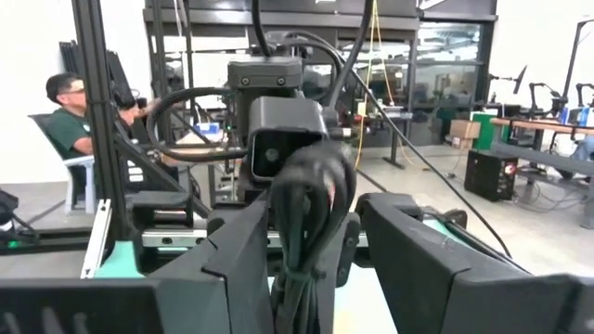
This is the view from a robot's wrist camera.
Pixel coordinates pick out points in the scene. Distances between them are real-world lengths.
Straight-line distance, the point at (440, 162) to the point at (476, 35): 2.17 m.
The scene depth at the point at (421, 168) is 3.97 m.
The range from the camera to the point at (476, 35) is 4.58 m.
The image puts the point at (503, 197) at a depth of 2.89 m.
In this image, the depth of the point at (440, 162) is roughly 4.10 m.
The point at (503, 197) and the point at (514, 19) sit about 2.76 m from each other.
